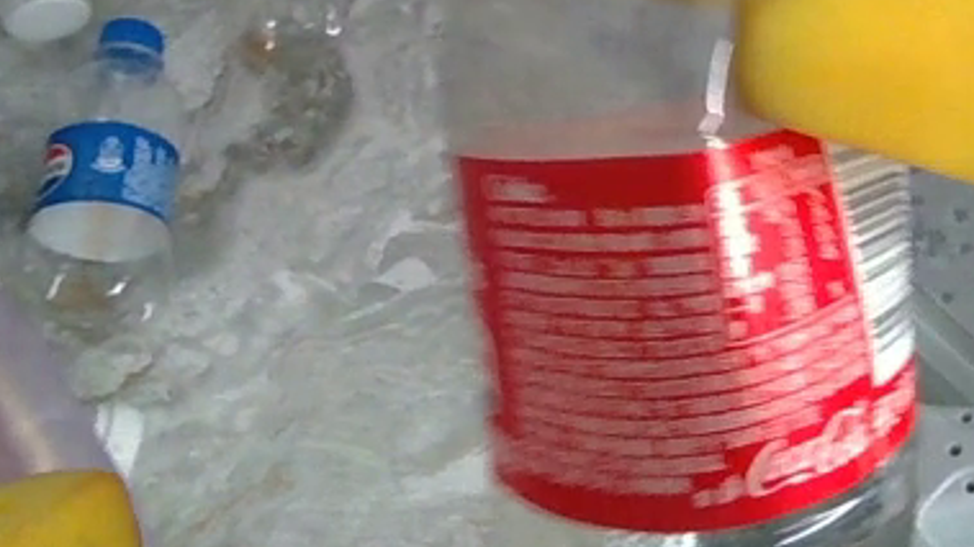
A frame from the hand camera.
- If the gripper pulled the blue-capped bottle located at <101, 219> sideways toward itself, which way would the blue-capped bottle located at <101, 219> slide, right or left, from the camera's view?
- Right
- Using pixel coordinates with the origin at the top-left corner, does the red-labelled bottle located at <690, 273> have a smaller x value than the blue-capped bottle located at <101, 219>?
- No
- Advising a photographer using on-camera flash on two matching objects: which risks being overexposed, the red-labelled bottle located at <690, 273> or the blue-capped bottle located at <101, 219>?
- The red-labelled bottle
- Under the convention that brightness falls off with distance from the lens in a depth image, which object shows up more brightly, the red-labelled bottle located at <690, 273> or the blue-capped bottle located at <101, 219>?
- The red-labelled bottle
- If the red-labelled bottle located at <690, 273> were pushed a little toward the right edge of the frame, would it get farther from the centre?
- Yes
